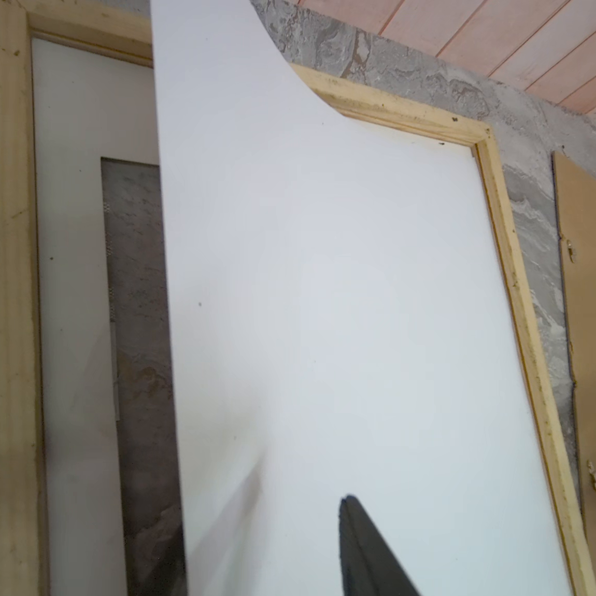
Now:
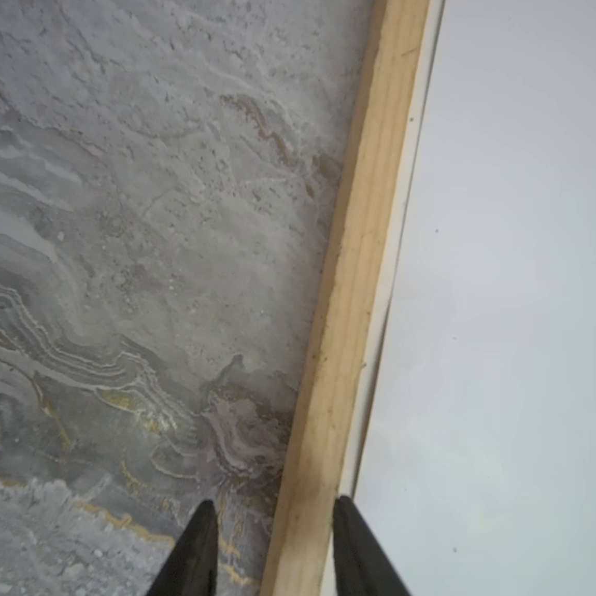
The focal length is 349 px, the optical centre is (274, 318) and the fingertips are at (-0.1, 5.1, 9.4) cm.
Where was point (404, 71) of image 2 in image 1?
[18, 230]
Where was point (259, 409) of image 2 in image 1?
out of view
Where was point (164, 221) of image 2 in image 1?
out of view
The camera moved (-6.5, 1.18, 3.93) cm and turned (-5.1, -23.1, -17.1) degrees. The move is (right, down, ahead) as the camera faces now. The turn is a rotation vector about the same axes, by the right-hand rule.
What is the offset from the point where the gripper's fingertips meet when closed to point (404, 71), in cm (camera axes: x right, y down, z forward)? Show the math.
Match in image 1: (18, 230)
Lens distortion: small
Without the rotation = (18, 230) rotated by (5.1, 23.1, 17.1) degrees = (221, 170)
Parallax in x = 221 - 404 = -183 px
Pixels from centre = 221 - 274 = -53 px
Depth = (focal length * move right - pixels from centre * move ahead) / parallax = (349 * (-6.5) - (-53) * 3.93) / (-183) = (-2268.5 - (-208.29)) / (-183) = -2060.21 / (-183) = 11.3 cm
Right of the camera: about 4.2 cm
Down from the camera: about -7.5 cm
From the fingertips = (right, down, depth) - fingertips = (4.2, -7.5, 11.3) - (-0.1, 5.1, 9.4) = (4.3, -12.6, 1.9) cm
If I closed now, would that point be between the fingertips? no
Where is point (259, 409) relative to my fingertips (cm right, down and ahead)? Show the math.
Match in image 1: out of view, so can't triangulate
Depth by eye: about 12.5 cm
Right of the camera: about -0.5 cm
Down from the camera: about 3.0 cm
From the fingertips = (right, down, depth) - fingertips = (-0.5, 3.0, 12.5) - (-0.1, 5.1, 9.4) = (-0.4, -2.1, 3.1) cm
If I closed now, would that point be between the fingertips? no
